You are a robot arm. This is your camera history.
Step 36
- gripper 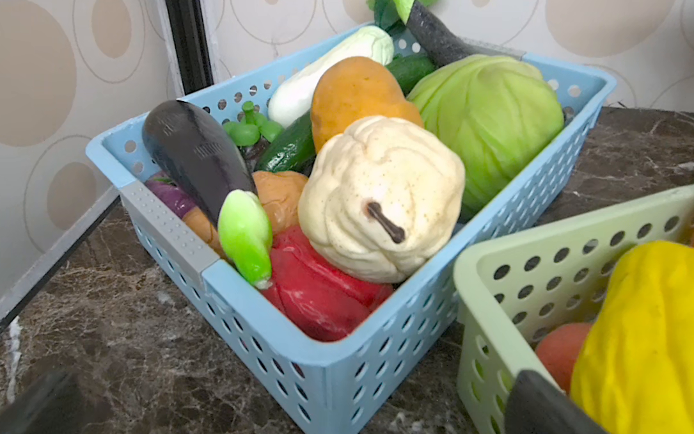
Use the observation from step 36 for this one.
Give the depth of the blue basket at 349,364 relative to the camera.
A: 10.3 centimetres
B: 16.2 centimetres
B

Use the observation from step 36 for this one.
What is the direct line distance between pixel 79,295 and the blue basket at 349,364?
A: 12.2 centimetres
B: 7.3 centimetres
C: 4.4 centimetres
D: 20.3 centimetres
D

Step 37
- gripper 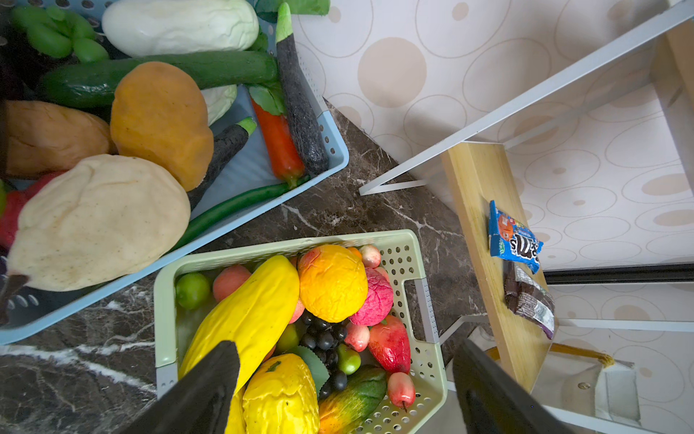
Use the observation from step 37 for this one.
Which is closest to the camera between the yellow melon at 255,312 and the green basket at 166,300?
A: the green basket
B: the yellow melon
A

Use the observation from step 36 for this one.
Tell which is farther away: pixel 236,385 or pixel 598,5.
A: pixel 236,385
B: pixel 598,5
B

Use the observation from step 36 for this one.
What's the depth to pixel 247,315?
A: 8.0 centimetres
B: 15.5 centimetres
B

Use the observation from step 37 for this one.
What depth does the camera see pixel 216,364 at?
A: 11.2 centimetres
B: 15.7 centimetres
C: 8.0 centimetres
C

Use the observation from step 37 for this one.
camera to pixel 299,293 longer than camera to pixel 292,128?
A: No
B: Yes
A

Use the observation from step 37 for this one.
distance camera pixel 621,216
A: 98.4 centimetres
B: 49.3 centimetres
B

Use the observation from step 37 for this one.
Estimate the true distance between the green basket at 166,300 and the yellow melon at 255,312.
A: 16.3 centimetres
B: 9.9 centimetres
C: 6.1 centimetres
C

